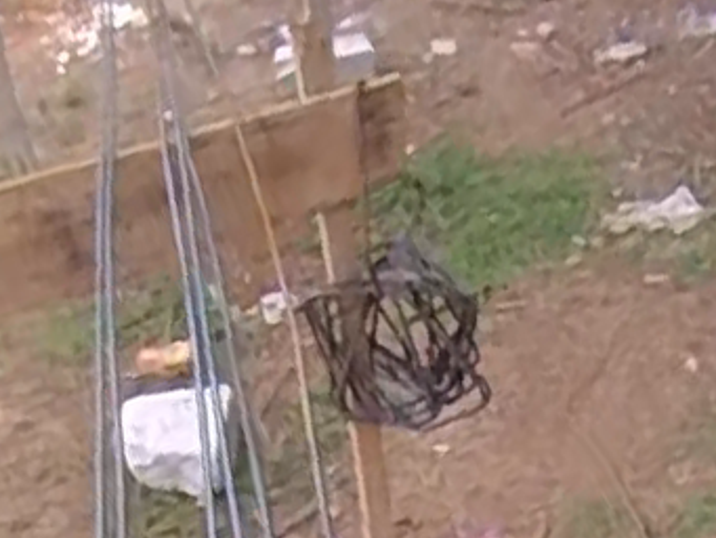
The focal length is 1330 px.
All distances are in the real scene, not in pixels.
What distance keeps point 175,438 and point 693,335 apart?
94.9 centimetres

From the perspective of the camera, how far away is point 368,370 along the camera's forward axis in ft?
5.500

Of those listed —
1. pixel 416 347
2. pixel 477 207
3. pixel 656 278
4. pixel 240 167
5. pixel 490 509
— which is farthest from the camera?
pixel 477 207

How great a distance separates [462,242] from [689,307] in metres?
0.504

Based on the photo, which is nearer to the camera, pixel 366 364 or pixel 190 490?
pixel 366 364

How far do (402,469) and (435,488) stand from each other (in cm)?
6.7

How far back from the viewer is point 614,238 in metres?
2.780

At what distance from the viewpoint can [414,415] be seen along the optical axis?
5.446 ft

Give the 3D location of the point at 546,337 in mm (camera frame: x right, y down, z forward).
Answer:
(350, 126, 2459)

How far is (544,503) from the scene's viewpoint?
2.096m

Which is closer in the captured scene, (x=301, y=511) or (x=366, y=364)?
(x=366, y=364)

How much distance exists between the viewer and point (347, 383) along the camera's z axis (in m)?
1.673

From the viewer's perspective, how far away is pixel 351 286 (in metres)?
1.615

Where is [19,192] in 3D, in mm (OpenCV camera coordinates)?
(-369, -84, 1445)

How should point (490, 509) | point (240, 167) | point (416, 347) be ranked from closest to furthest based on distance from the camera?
1. point (240, 167)
2. point (416, 347)
3. point (490, 509)

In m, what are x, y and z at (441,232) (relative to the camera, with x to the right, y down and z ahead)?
(0.178, -0.078, 2.822)

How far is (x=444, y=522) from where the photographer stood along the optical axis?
215.0 cm

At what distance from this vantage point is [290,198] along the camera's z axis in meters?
1.586

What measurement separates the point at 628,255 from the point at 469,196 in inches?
15.80

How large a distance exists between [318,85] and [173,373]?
1.216 metres

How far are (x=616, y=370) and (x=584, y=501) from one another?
346 mm

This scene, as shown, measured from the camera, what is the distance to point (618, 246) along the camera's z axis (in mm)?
2756
